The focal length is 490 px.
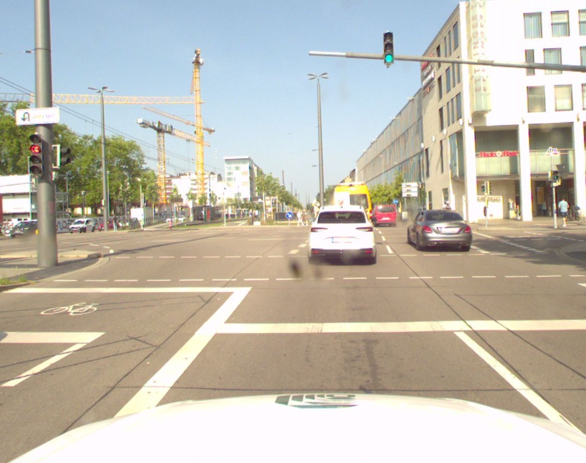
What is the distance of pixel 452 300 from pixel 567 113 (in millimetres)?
45591

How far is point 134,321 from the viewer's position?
707 cm

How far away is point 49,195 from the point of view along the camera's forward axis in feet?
242

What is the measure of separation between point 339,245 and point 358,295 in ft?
12.3

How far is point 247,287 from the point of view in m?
9.68

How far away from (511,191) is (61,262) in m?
48.9

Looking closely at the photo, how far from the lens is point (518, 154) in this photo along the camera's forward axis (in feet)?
161

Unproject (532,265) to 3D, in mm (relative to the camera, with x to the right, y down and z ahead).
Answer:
(6042, 847, 12238)

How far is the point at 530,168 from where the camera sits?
4571 centimetres

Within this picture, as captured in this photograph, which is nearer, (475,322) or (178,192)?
(475,322)

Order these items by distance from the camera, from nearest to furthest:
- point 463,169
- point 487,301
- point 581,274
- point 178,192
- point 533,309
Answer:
point 533,309
point 487,301
point 581,274
point 463,169
point 178,192

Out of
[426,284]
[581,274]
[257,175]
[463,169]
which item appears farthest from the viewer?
[257,175]

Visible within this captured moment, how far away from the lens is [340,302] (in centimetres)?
804

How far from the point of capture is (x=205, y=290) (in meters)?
9.44

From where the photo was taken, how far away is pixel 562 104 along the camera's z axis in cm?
4537

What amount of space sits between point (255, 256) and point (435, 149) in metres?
47.3

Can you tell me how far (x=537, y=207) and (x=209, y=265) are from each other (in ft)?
169

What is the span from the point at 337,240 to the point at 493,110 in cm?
3993

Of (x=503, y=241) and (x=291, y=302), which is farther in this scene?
(x=503, y=241)

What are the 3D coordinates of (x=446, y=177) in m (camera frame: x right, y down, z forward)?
(17.10, -5.96, 53.83)

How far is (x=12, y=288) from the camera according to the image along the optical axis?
391 inches

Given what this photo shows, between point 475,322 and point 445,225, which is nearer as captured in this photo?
point 475,322

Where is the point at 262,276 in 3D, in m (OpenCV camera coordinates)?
(-0.67, 0.98, 11.21)
